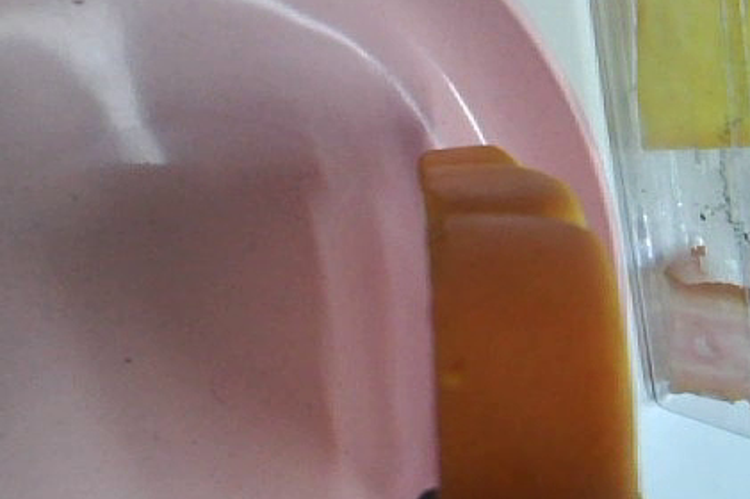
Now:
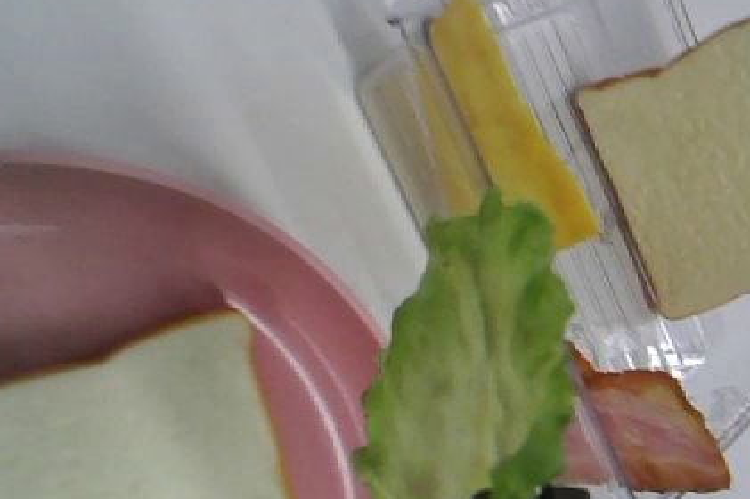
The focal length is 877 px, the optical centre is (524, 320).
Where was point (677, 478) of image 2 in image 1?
out of view
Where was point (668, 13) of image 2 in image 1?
out of view
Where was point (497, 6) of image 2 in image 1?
out of view
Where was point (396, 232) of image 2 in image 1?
[581, 82]
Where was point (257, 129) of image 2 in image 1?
out of view
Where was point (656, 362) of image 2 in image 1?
out of view
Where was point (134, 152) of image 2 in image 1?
out of view
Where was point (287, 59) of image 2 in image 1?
out of view
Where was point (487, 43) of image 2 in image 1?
out of view
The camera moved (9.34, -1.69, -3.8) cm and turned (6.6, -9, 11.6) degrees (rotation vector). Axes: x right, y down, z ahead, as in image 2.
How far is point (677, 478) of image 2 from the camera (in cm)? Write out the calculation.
Match in image 1: out of view, so can't triangulate
Depth ≈ 27.5 cm
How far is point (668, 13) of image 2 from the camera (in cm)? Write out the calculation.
Match in image 1: out of view, so can't triangulate
Depth ≈ 35.8 cm
